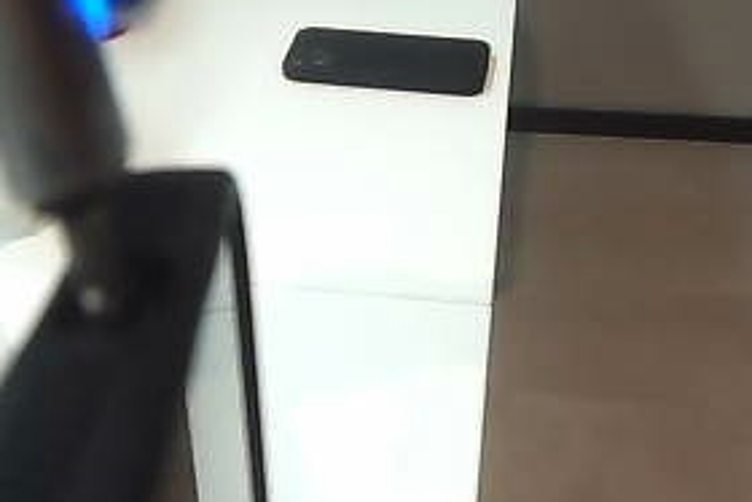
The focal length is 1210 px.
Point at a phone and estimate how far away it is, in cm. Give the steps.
Pixel: (329, 57)
Opposite edges: (289, 53), (487, 69)
Span in the image = √((487 - 289)² + (69 - 53)²) = 199 px
Actual span ≈ 16.5 cm
Distance from the camera = focal length · actual span / span in the image = 1210 · 16.5 / 199 = 100.3 cm
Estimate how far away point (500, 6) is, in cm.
109.5
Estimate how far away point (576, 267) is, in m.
2.110
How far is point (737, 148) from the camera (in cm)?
242.3
